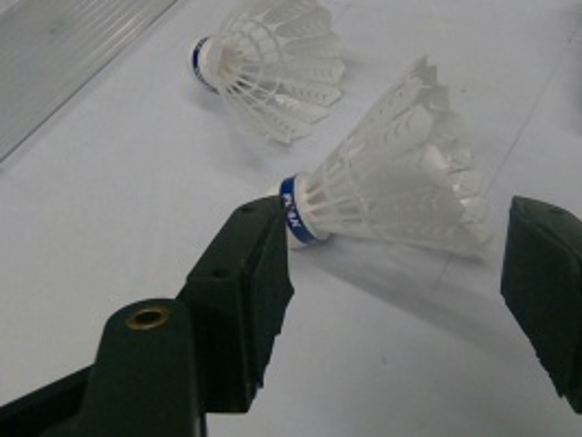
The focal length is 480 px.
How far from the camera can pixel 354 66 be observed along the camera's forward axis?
0.23m

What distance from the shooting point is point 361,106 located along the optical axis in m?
0.22

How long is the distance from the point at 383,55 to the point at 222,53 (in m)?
0.08

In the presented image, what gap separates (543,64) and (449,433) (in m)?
0.16

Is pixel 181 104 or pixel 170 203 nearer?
pixel 170 203

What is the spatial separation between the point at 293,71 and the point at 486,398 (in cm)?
17.4

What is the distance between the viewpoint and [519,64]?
199 mm

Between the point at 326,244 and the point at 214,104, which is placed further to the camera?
the point at 214,104

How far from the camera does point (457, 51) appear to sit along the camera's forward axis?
0.708ft

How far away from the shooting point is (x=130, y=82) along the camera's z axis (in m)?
0.29

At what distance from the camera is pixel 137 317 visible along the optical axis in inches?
2.92

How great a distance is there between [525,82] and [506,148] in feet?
0.12

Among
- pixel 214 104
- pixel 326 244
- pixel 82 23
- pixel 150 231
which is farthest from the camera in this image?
pixel 82 23

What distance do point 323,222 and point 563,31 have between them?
148 millimetres

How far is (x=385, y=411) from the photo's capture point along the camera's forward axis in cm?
14.1

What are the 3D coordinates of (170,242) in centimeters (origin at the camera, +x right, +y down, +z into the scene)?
(-5.0, 1.0, 21.0)

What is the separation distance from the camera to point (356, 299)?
16.5 cm

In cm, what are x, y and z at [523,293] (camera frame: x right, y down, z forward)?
(4.7, 1.5, 9.0)

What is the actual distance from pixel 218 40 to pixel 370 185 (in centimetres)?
12.9

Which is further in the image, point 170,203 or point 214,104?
point 214,104

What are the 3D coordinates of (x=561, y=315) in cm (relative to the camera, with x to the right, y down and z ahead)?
(4.6, 1.7, 7.6)

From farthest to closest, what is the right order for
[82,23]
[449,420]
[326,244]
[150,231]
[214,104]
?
[82,23] > [214,104] > [150,231] > [326,244] > [449,420]

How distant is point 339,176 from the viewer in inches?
5.94
